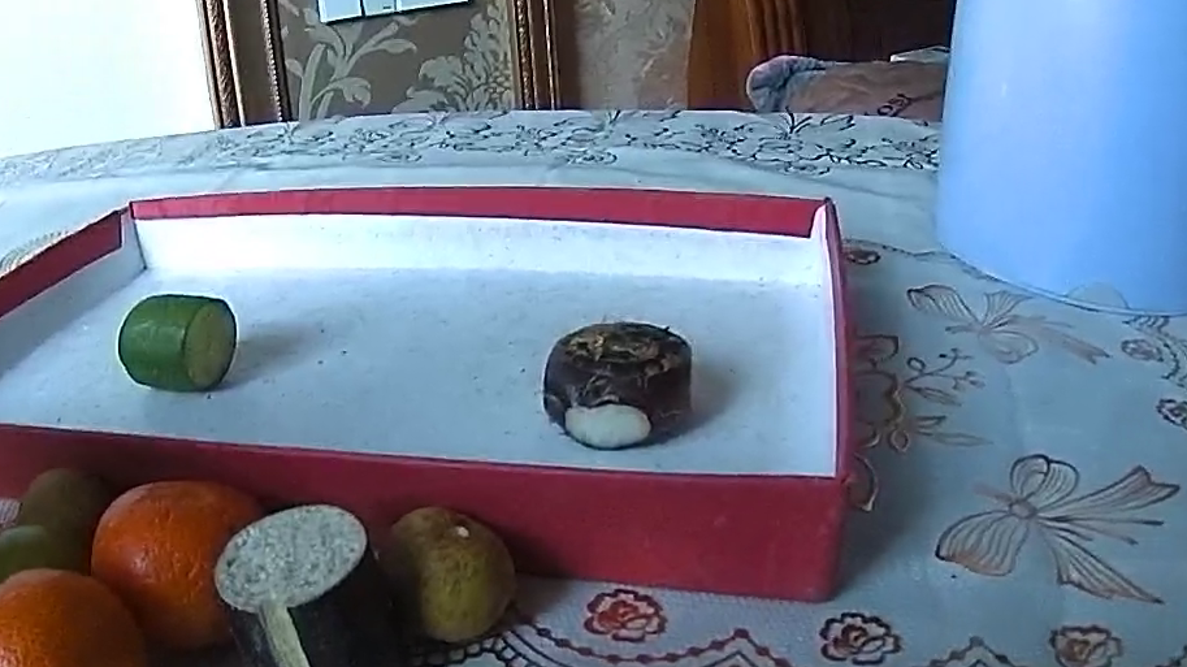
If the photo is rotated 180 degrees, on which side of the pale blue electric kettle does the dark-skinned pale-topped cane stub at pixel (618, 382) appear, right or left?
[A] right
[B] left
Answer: A
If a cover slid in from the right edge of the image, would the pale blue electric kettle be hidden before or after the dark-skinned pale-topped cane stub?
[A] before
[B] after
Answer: A
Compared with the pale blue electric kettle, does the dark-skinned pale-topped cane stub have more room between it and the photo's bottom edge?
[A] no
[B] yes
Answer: A
